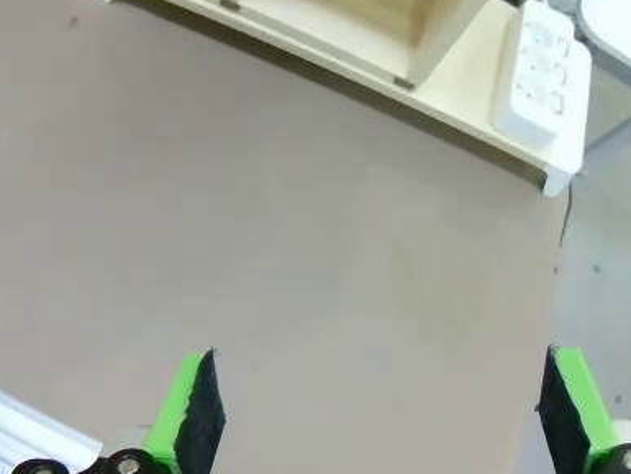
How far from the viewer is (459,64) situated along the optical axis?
23.81 inches

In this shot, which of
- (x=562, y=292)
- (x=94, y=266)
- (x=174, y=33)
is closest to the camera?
(x=94, y=266)

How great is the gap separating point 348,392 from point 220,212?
0.665 ft

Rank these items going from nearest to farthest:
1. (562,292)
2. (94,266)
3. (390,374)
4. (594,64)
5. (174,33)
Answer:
(94,266), (390,374), (174,33), (562,292), (594,64)

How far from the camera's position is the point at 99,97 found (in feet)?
1.807

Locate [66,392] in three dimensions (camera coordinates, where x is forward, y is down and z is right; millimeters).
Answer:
(468, 134, -214)

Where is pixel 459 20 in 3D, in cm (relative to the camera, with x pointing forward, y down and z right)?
(46.6, -18.2, 12.0)

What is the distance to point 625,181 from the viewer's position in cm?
187.9

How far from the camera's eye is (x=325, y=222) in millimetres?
570

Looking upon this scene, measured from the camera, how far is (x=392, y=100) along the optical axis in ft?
2.064

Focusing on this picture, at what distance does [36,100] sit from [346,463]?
45.2cm

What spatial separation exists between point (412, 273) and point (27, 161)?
1.275ft

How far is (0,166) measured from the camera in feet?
1.664

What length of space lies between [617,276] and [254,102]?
1581 millimetres

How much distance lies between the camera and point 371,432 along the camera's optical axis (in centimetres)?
52.0

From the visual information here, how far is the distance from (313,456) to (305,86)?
1.208ft

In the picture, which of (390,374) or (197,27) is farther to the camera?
(197,27)

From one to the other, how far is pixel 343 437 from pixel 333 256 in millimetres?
168

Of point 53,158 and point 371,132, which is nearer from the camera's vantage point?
point 53,158

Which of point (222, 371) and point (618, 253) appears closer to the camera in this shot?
point (222, 371)

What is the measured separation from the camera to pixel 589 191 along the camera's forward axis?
182.0 cm

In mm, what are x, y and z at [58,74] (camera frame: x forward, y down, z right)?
(547, -159, -263)

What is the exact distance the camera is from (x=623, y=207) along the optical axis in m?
1.841
